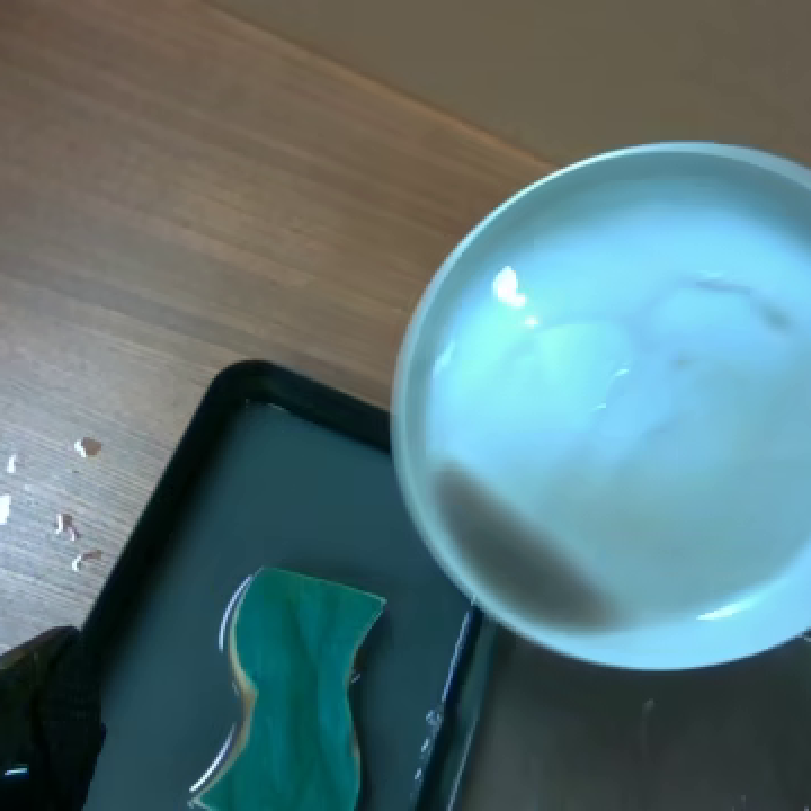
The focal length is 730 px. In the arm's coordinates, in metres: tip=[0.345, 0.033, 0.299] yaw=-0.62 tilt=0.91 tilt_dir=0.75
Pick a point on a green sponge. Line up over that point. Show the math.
Green sponge: pixel (305, 618)
Going straight down, the gripper lands at: (307, 719)
Gap right in the picture ≈ -0.005 m
Gap up in the picture ≈ 0.047 m
Picture right, in the arm's axes = (cos(yaw), sin(yaw)) = (cos(-0.62), sin(-0.62)) = (0.814, -0.581)
Picture up, in the arm's axes = (-sin(yaw), cos(yaw)) = (0.581, 0.814)
Move = gap right · picture right + gap up · picture up = -0.005 · (0.814, -0.581) + 0.047 · (0.581, 0.814) = (0.023, 0.041) m
New position = tip + move = (0.345, 0.033) + (0.023, 0.041) = (0.368, 0.074) m
Distance to move = √(0.023² + 0.041²) = 0.047 m
Lined up already (within 0.02 m)? 0.047 ≥ 0.02, so no
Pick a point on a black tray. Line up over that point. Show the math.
Black tray: pixel (273, 496)
Going straight down, the gripper lands at: (307, 719)
Gap right in the picture ≈ -0.028 m
Gap up in the picture ≈ 0.115 m
Picture right, in the arm's axes = (cos(yaw), sin(yaw)) = (cos(-0.62), sin(-0.62)) = (0.814, -0.581)
Picture up, in the arm's axes = (-sin(yaw), cos(yaw)) = (0.581, 0.814)
Move = gap right · picture right + gap up · picture up = -0.028 · (0.814, -0.581) + 0.115 · (0.581, 0.814) = (0.044, 0.110) m
New position = tip + move = (0.345, 0.033) + (0.044, 0.110) = (0.389, 0.143) m
Distance to move = √(0.044² + 0.110²) = 0.118 m
Lined up already (within 0.02 m)? 0.118 ≥ 0.02, so no
